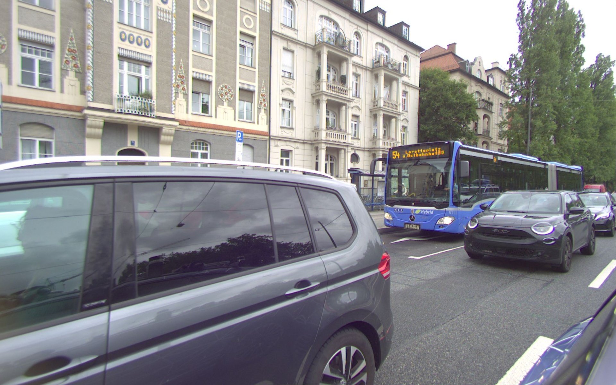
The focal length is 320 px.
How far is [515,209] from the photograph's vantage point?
6818 mm

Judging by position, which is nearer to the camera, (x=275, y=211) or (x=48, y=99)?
(x=275, y=211)

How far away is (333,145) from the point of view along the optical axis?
86.9ft

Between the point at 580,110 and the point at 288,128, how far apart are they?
128 feet

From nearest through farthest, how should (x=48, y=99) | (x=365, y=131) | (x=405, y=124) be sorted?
1. (x=48, y=99)
2. (x=365, y=131)
3. (x=405, y=124)

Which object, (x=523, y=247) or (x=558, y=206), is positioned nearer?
(x=523, y=247)

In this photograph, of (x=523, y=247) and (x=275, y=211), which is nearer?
(x=275, y=211)

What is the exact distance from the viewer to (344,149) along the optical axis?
27.5 metres

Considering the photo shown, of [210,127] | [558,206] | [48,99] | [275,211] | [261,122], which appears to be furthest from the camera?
[261,122]

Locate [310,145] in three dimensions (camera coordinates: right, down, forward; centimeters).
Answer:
(56, -342, 2622)

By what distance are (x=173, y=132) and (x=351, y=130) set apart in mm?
14800

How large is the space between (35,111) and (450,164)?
18106 mm

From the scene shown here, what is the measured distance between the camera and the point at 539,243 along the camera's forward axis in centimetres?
572

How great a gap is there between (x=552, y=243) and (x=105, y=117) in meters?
18.5

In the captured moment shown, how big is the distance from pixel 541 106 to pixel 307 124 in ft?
93.6

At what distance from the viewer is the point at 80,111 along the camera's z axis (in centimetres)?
1607

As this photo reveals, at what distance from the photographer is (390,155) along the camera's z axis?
10.8 metres

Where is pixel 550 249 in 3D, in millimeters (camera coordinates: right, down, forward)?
(4378, 1042, 5658)

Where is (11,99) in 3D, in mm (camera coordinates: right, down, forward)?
(-13247, -3883, 14418)

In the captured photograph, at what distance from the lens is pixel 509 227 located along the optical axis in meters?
6.05

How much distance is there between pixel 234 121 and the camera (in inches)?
855

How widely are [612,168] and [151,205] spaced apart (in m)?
85.7

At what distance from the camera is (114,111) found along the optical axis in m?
16.5
